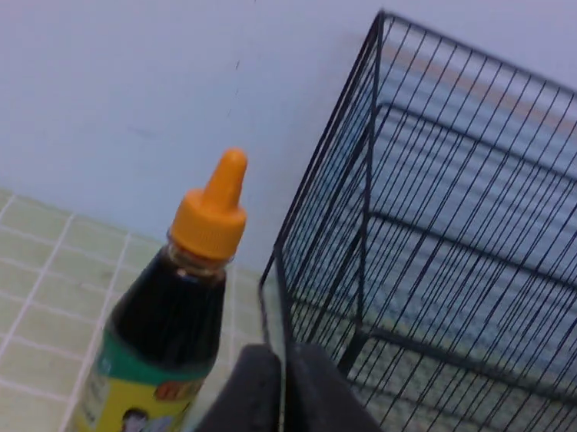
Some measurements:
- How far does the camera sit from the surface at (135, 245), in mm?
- 563 millimeters
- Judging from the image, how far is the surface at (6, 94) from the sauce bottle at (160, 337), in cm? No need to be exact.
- 31 centimeters
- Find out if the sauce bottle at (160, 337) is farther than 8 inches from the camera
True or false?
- true
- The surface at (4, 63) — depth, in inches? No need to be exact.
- 20 inches
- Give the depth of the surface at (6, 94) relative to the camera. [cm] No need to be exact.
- 53 centimeters
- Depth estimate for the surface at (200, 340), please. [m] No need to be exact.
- 0.31 meters
